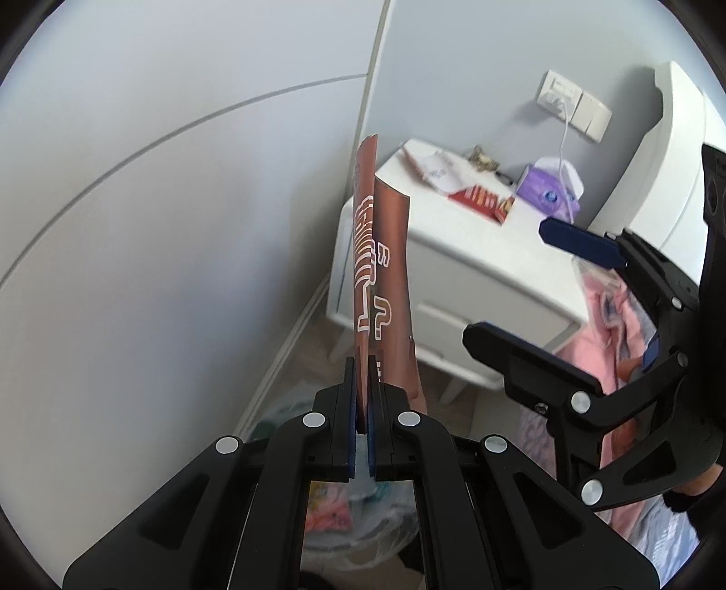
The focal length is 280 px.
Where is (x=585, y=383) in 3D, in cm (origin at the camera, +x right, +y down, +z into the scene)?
(8.4, 3.2, 7.6)

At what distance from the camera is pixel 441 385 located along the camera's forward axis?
0.731 m

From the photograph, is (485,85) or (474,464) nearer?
(474,464)

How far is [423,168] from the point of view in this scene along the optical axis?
39.7 centimetres

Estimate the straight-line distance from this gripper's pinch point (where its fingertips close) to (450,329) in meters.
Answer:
0.300

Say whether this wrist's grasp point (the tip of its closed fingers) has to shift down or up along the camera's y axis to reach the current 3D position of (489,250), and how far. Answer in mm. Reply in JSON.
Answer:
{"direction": "up", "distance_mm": 92}

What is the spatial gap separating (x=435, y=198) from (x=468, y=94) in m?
0.284

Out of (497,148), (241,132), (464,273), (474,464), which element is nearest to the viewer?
(474,464)

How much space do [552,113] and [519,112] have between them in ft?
0.235

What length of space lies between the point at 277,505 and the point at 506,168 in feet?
2.017

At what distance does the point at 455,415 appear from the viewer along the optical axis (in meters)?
0.685

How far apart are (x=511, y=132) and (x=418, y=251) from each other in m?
0.365

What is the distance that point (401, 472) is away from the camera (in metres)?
0.064

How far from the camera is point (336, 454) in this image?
66 millimetres

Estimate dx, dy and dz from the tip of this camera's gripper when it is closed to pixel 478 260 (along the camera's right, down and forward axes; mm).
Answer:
(135, -78, 166)

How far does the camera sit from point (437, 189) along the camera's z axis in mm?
362

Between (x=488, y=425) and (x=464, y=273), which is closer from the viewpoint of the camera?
(x=464, y=273)

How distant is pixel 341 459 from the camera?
0.210 feet

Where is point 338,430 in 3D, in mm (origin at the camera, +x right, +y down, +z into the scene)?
(-7, 39, 75)

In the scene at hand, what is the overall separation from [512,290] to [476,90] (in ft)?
1.311

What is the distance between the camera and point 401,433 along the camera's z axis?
2.81 inches

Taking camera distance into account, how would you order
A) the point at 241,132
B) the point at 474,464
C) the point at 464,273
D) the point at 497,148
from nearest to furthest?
1. the point at 474,464
2. the point at 241,132
3. the point at 464,273
4. the point at 497,148

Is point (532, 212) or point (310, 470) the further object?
point (532, 212)

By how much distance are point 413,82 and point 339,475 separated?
604mm

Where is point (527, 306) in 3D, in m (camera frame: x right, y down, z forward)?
(0.210, 0.010, 0.307)

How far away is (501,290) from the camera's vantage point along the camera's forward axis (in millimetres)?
309

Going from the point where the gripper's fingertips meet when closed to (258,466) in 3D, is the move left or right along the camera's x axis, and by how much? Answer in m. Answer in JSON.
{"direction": "left", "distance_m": 0.028}
